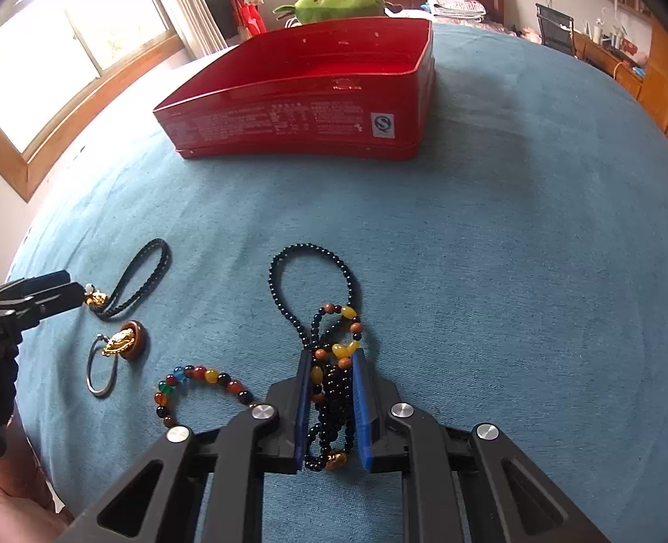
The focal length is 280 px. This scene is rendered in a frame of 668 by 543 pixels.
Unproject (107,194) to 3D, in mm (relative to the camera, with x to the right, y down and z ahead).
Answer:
(-302, -108, 274)

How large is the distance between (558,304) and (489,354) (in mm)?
55

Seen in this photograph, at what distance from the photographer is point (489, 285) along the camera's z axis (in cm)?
13.3

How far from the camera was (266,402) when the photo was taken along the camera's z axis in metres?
0.08

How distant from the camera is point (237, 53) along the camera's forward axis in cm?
27.7

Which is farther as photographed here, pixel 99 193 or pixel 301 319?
pixel 99 193

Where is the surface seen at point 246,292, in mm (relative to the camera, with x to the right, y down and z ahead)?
(-51, 12, 159)

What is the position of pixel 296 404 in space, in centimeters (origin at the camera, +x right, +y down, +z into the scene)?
(-1.2, 4.1, 8.0)

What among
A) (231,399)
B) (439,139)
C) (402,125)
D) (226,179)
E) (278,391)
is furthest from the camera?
(226,179)

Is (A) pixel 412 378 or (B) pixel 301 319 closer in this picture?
(A) pixel 412 378

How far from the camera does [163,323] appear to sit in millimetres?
161

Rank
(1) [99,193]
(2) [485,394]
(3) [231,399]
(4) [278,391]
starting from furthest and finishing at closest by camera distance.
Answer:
(1) [99,193] → (3) [231,399] → (2) [485,394] → (4) [278,391]

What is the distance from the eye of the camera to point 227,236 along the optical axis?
0.599 feet

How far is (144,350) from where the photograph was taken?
154 millimetres

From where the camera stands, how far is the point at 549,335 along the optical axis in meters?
0.11

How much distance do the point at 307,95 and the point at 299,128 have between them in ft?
0.10

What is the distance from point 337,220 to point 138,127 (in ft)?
1.61

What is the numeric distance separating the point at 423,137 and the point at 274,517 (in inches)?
10.58

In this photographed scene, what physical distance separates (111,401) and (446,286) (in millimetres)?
237

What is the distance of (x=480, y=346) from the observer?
120 mm

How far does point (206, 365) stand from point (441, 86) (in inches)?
13.02

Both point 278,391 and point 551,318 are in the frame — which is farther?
point 551,318

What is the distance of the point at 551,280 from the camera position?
12.6cm
